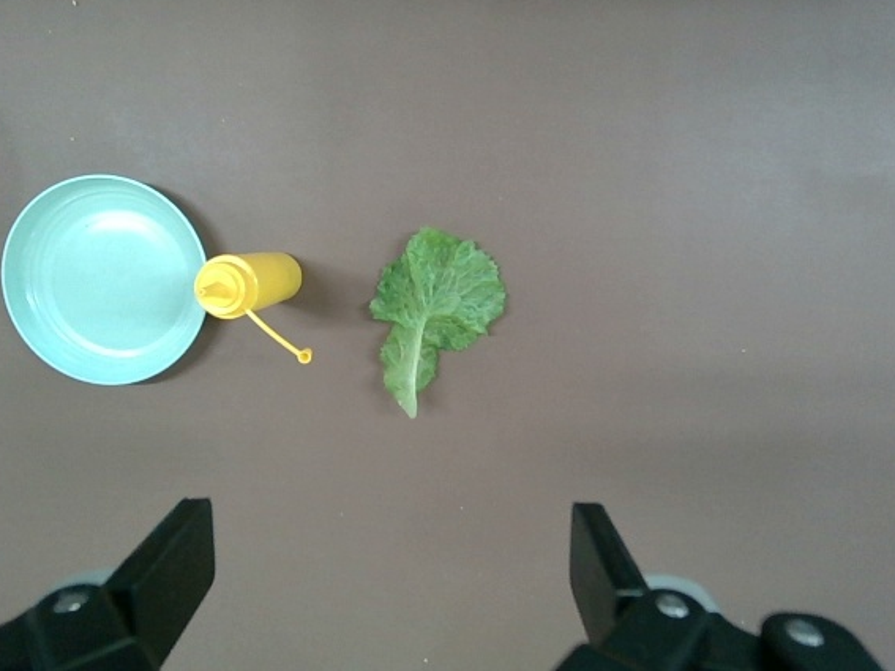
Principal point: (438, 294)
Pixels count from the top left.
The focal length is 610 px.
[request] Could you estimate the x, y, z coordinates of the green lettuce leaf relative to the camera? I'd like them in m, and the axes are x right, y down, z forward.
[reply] (0.002, 0.001, 0.571)
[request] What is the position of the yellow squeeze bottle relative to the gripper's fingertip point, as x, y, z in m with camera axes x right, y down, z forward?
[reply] (-0.135, -0.067, 0.276)
